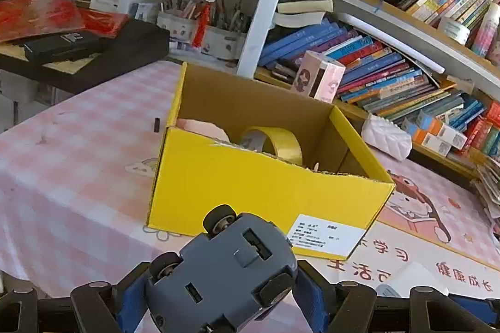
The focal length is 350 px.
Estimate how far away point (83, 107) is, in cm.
52.9
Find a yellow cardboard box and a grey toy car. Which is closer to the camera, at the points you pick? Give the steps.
Yellow cardboard box: at (326, 209), depth ≈ 35.1 cm
Grey toy car: at (223, 282), depth ≈ 12.1 cm
Compare the depths: 12.1 < 35.1
Answer: grey toy car
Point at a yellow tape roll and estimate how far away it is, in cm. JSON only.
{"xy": [277, 142], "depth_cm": 42.6}
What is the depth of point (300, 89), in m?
0.631
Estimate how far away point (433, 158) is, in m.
0.813
